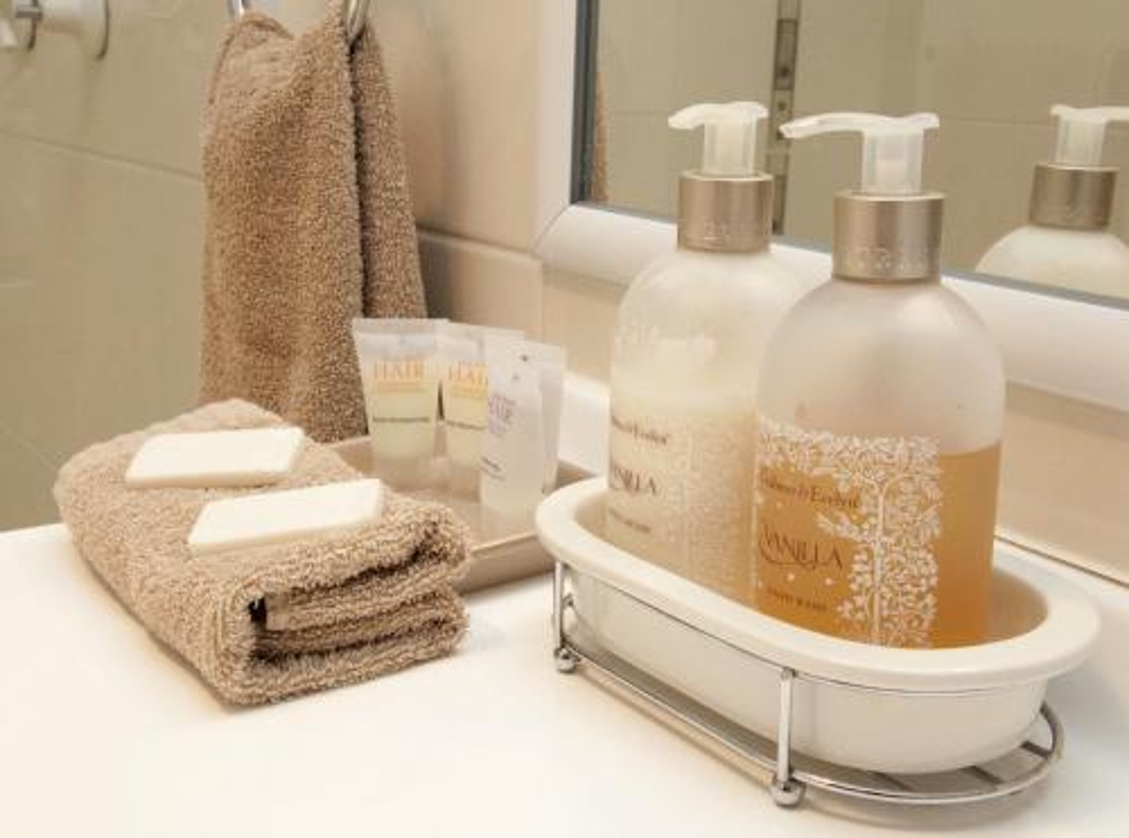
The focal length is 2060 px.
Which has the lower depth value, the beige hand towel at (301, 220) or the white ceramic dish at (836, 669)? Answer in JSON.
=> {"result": "white ceramic dish"}
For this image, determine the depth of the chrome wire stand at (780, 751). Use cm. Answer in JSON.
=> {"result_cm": 60.8}
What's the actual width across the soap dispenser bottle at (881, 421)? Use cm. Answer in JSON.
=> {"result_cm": 7.0}
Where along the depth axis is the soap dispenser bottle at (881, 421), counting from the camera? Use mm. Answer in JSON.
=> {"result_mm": 598}
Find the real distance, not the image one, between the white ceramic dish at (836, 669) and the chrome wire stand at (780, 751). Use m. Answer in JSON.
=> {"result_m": 0.036}
